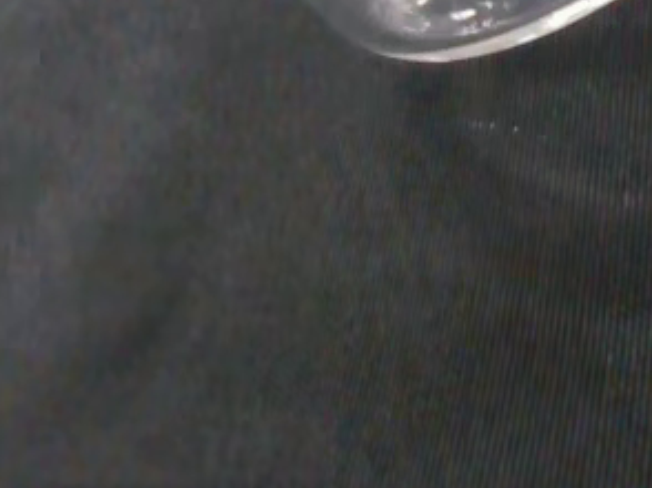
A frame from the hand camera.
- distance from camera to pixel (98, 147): 191 millimetres
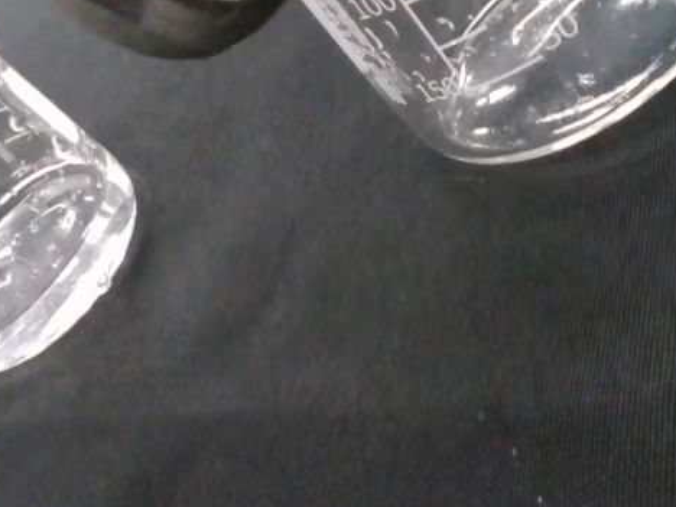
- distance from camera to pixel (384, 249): 159 millimetres
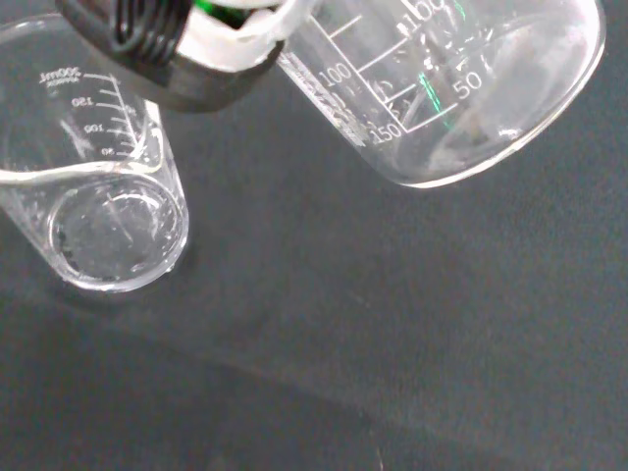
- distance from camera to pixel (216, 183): 293 millimetres
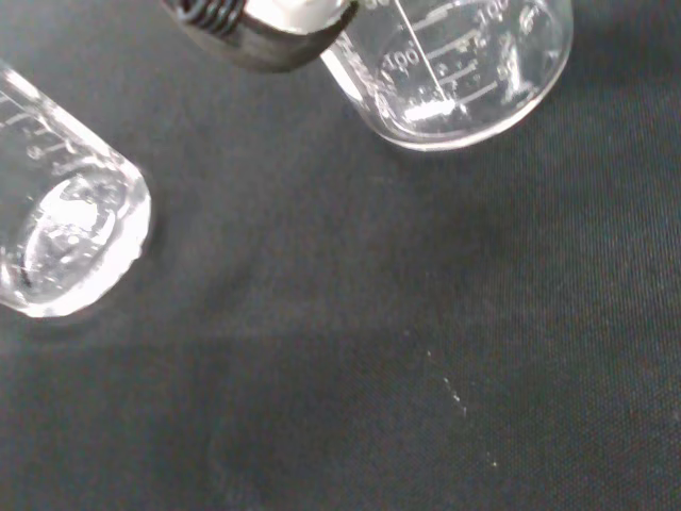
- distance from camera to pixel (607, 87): 166 millimetres
